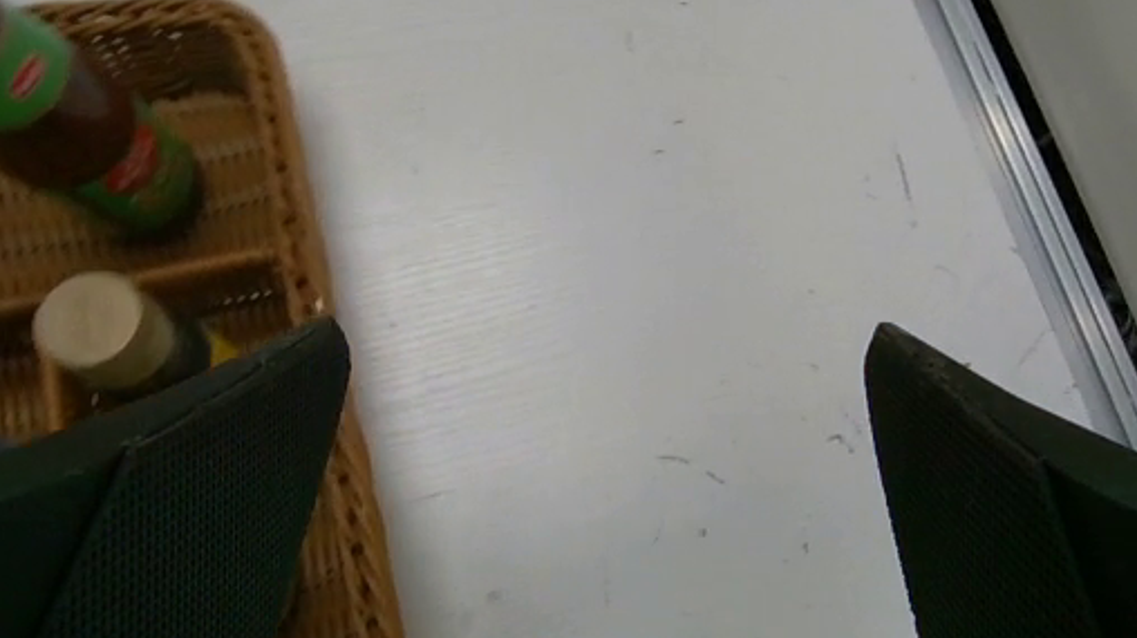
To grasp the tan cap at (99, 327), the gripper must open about 0.036 metres.
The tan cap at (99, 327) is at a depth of 0.242 metres.
